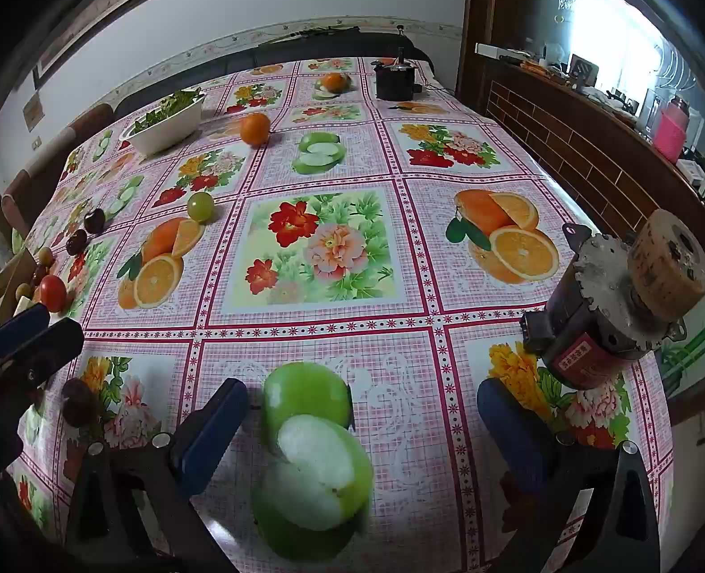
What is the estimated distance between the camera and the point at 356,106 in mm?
319

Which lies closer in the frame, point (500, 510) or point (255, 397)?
point (500, 510)

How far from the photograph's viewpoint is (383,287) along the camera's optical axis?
143 millimetres

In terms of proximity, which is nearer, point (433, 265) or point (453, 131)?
point (433, 265)

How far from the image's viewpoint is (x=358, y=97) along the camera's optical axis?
1.181 ft

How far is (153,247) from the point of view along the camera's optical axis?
6.91 inches

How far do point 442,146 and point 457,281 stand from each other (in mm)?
163

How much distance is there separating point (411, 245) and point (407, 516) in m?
0.139

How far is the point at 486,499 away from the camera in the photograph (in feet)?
0.245

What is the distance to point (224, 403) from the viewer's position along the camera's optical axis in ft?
0.281

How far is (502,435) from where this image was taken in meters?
0.075

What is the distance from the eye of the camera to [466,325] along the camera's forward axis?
0.416 ft

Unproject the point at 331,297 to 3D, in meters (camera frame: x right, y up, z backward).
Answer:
(-0.011, -0.006, -0.141)

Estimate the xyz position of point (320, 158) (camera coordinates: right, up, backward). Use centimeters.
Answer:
(-3.0, 11.5, -22.8)

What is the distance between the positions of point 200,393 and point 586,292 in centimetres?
17.3

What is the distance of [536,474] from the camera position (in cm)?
4.9

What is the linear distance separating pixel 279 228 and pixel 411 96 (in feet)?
1.097

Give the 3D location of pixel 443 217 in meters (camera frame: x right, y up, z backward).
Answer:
(0.060, 0.047, -0.173)

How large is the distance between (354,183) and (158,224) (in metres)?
0.172

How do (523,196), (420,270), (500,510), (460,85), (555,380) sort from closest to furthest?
(500,510) → (555,380) → (420,270) → (523,196) → (460,85)

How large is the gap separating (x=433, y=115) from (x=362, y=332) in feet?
0.947

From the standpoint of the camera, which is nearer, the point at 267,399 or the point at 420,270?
the point at 267,399

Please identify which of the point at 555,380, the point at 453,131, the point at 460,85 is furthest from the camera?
the point at 460,85
